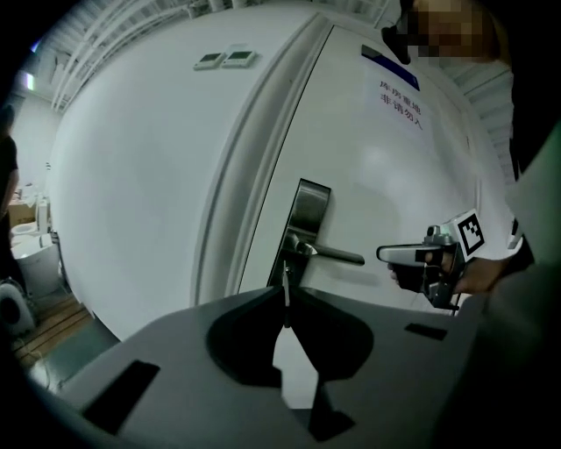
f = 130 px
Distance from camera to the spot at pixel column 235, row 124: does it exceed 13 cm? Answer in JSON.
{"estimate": true}

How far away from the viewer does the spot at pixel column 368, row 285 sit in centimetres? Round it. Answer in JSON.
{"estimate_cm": 30}

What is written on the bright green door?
The door is white, not green; it has Chinese characters on it.

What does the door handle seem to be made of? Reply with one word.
Metal

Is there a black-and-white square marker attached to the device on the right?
Yes, there is one.

